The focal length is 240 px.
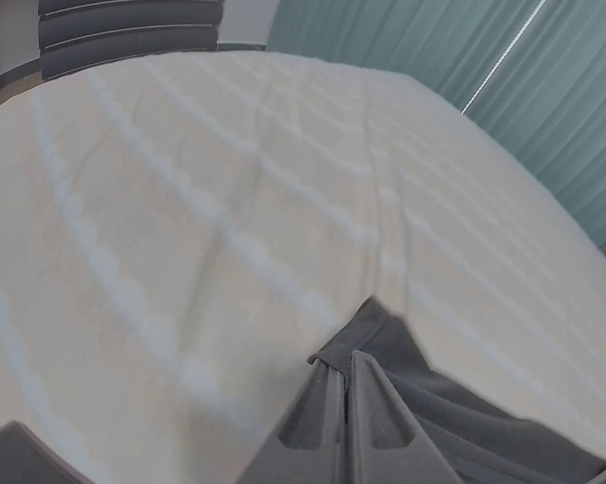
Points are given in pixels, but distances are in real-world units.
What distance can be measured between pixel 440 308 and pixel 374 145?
23.4 centimetres

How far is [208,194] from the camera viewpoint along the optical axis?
0.18 metres

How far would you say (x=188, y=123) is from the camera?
0.732 ft

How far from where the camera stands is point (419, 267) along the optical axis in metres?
0.19

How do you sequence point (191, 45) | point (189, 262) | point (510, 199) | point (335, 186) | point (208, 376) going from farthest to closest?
1. point (191, 45)
2. point (510, 199)
3. point (335, 186)
4. point (189, 262)
5. point (208, 376)

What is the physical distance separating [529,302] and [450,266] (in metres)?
0.15

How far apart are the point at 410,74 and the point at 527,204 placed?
46.99 inches

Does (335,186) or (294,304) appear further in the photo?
(335,186)

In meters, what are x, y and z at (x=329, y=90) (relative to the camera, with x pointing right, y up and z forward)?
(0.041, 0.278, 0.392)

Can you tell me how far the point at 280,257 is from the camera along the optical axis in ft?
0.54

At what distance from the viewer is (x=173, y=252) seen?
142 mm

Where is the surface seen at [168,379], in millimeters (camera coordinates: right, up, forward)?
(-69, -67, 104)

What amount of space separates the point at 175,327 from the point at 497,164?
31.66 inches

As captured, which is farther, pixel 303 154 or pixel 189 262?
pixel 303 154

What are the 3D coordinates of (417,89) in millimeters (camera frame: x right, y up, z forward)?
(422, 596, 752)

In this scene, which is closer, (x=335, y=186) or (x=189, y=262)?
(x=189, y=262)

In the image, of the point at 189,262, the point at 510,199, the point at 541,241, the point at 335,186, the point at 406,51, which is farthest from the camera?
the point at 406,51

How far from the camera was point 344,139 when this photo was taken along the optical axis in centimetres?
28.8

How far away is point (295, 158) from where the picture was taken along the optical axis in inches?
9.20

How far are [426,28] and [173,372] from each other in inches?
67.87

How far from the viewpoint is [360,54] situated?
130.5 centimetres

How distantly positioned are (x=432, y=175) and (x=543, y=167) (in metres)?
1.30

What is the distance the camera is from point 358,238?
19.2cm
